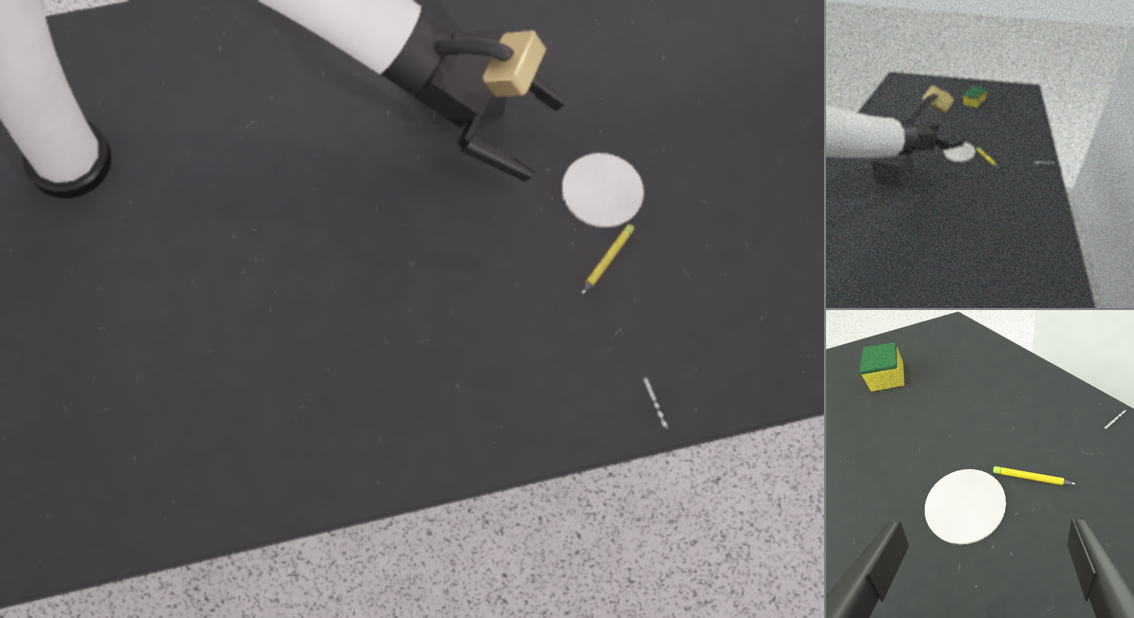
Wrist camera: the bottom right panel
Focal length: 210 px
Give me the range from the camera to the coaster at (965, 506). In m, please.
0.232 m

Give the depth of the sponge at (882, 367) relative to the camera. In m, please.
0.358 m

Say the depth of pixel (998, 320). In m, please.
2.081 m

